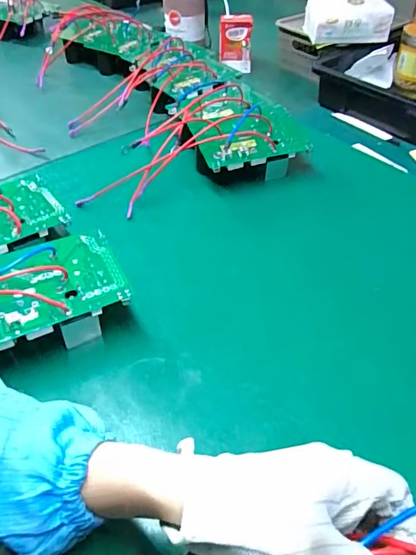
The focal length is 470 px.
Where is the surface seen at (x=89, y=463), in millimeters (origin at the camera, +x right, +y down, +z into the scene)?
(-67, 104, 281)

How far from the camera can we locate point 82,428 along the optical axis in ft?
0.994

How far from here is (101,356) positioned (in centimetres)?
50.0

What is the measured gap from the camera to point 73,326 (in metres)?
0.455

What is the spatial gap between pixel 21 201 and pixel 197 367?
30.6 cm

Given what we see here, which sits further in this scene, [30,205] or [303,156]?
[303,156]

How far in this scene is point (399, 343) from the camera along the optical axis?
623mm

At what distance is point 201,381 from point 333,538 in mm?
399

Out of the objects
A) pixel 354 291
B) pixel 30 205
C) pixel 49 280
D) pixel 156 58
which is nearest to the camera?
pixel 49 280

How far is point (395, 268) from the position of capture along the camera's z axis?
25.24 inches

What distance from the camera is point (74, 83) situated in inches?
37.86

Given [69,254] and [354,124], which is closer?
[69,254]

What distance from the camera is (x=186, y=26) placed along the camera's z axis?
3.311 feet

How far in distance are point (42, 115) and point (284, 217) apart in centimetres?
52.8

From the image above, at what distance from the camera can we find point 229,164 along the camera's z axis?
24.45 inches

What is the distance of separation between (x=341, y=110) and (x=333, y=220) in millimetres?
295

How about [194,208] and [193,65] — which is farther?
[193,65]

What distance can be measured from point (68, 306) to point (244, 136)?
0.344 meters

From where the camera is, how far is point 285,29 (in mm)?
947

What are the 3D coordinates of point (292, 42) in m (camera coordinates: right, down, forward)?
(0.181, -0.503, 0.943)

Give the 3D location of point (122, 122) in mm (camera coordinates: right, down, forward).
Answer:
(-150, -274, 799)

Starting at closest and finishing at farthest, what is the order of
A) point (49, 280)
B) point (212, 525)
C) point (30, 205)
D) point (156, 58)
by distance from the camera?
point (212, 525), point (49, 280), point (30, 205), point (156, 58)

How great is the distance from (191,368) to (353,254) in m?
0.273
